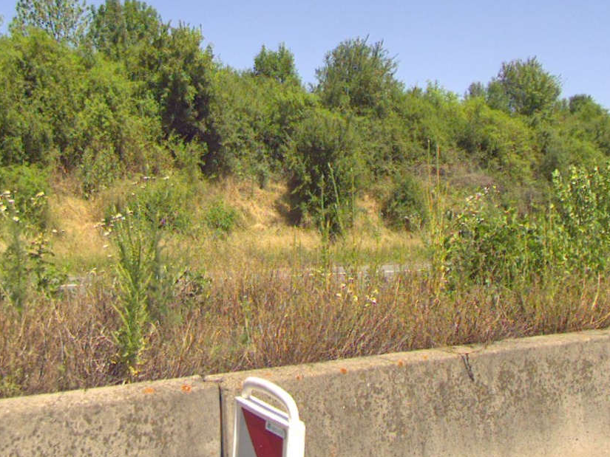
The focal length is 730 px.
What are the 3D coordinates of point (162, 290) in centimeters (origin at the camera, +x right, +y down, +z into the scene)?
(-74, 31, 371)

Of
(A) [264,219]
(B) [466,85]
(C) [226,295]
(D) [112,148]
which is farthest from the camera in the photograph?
(B) [466,85]

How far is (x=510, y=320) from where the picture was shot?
4156 millimetres

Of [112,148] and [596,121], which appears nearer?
[112,148]

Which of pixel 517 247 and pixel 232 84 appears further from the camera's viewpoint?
pixel 232 84

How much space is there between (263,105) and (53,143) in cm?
1070

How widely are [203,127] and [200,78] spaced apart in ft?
7.05

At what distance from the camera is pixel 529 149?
43.6m

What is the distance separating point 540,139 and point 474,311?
42149 mm

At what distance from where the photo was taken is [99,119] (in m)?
28.0

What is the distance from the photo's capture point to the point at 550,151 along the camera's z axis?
42.1 metres

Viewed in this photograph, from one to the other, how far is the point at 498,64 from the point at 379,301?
166 feet

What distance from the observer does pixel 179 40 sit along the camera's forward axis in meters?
30.9

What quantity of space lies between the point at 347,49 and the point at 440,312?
36.2 meters

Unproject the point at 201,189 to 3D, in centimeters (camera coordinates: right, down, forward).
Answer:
(-440, -159, 3050)

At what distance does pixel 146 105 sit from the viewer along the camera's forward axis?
2975cm

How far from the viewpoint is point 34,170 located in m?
23.7

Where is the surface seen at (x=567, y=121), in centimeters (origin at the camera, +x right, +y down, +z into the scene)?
(1536, -621, 4607)

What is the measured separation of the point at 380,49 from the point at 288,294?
126ft

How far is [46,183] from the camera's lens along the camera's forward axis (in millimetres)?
25809

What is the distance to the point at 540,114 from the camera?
48.8 metres

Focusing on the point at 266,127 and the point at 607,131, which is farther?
the point at 607,131

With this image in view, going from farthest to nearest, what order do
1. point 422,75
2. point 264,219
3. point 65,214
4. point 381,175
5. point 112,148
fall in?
point 422,75 → point 381,175 → point 264,219 → point 112,148 → point 65,214
